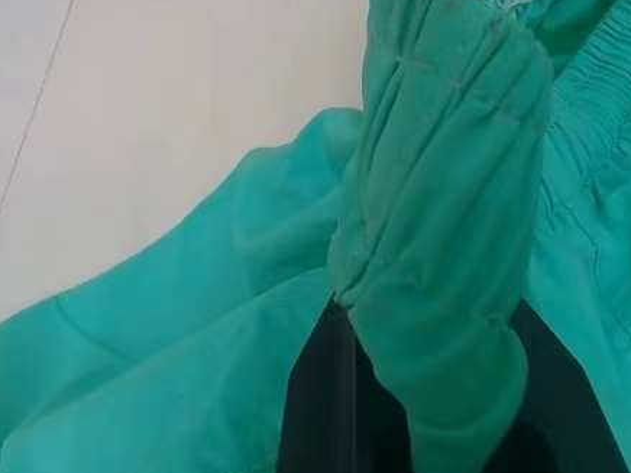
Query: which one is more distant the spot at [151, 55] or the spot at [89, 282]
Result: The spot at [151, 55].
Query: What distance separates the spot at [177, 272] from the spot at [585, 158]?
Result: 12.8 centimeters.
Query: How much farther into the scene does the spot at [177, 272] lie than the spot at [617, 16]?
Result: 7.7 centimeters.
Query: Tell me if the spot at [585, 158] is beyond 20 centimeters from the camera.
Result: No.
